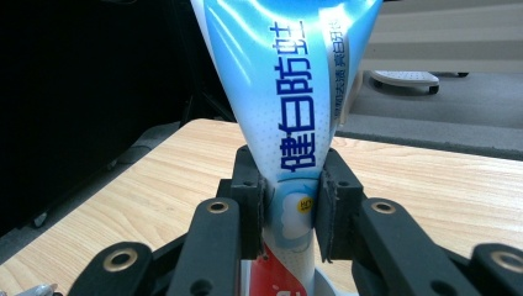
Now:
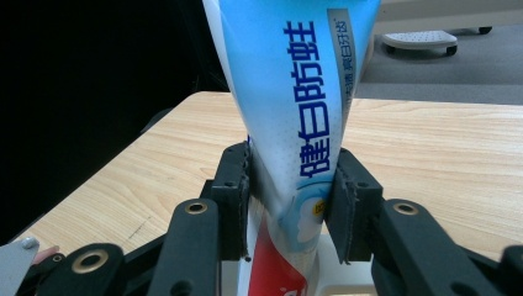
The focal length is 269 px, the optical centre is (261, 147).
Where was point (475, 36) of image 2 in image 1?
[454, 78]
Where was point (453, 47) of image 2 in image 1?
[435, 87]
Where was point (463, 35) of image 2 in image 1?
[444, 76]
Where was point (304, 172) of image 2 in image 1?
moved
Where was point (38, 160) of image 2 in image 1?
[17, 172]
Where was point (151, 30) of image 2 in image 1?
[148, 48]
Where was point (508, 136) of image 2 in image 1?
[496, 188]
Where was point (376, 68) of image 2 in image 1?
[364, 100]
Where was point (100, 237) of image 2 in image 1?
hidden
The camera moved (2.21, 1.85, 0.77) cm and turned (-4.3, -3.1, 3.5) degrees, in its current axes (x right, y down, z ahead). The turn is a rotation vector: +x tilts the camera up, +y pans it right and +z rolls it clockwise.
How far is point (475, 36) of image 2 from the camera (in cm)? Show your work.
Same point in image 1: (454, 78)
Lens distortion: small
Without the rotation = (454, 78) rotated by (4.3, 3.1, -3.5) degrees = (477, 40)
Shift in y = 40 - 36 = 4 px, too small to triangulate
Depth by eye ~ 173.1 cm
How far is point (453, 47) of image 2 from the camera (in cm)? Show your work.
Same point in image 1: (435, 87)
Lens distortion: small
Without the rotation = (435, 87) rotated by (4.3, 3.1, -3.5) degrees = (456, 51)
Shift in y = 51 - 47 = 4 px, too small to triangulate
Depth by eye ~ 162.6 cm
